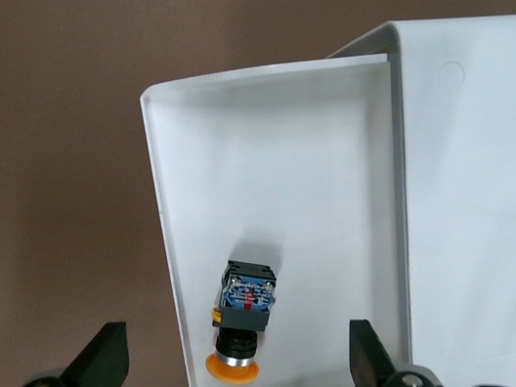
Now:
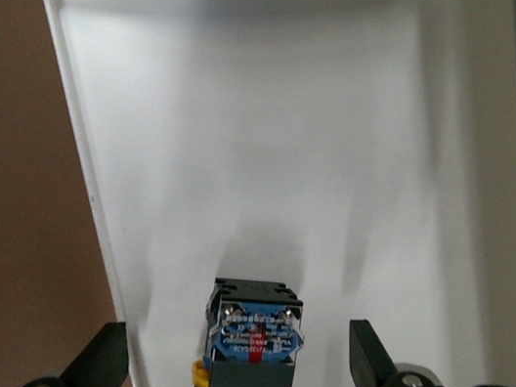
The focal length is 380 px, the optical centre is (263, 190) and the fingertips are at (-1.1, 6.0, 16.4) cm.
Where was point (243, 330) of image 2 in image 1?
[241, 291]
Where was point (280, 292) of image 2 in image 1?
[265, 271]
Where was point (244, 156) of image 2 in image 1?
[251, 190]
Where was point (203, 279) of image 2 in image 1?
[221, 260]
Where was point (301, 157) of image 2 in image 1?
[285, 190]
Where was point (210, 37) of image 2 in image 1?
[235, 119]
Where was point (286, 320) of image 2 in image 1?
[266, 287]
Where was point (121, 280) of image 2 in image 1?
[173, 258]
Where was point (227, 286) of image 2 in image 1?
[234, 266]
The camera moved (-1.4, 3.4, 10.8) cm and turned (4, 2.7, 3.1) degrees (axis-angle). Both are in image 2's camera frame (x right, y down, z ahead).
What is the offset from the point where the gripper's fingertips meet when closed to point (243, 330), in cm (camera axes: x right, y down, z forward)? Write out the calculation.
Same point in image 1: (241, 291)
Lens distortion: small, but the point shifts too little to triangulate reliably
Depth: about 14.2 cm
Right of the camera = (x - centre x) * depth / focal length = (243 - 263) * 14.2 / 380 = -0.7 cm
Down from the camera = (y - centre y) * depth / focal length = (330 - 190) * 14.2 / 380 = 5.2 cm
Offset = (right, down, depth) - fingertips = (-0.7, 5.2, 14.2) - (-1.1, 6.0, 16.4) = (0.4, -0.8, -2.2) cm
If I closed now, would that point be between the fingertips? yes
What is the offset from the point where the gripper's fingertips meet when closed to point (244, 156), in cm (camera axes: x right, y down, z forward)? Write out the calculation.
Same point in image 1: (251, 190)
Lens distortion: small
With the camera's turn undone = (251, 190) rotated by (-4, -2.7, -3.1) degrees = (234, 218)
Disparity in y = 218 - 156 = 62 px
Pixels from centre = 218 - 190 = 28 px
Depth = (focal length * move down - pixels from centre * move ahead) / disparity = (380 * 3.4 - 28 * 10.8) / 62 = (1292 - 302.4) / 62 = 989.6 / 62 = 16.0 cm
Right of the camera = (x - centre x) * depth / focal length = (244 - 263) * 16.0 / 380 = -0.8 cm
Down from the camera = (y - centre y) * depth / focal length = (156 - 190) * 16.0 / 380 = -1.4 cm
Offset = (right, down, depth) - fingertips = (-0.8, -1.4, 16.0) - (-1.1, 6.0, 16.4) = (0.3, -7.4, -0.4) cm
If I closed now, would that point be between the fingertips? no
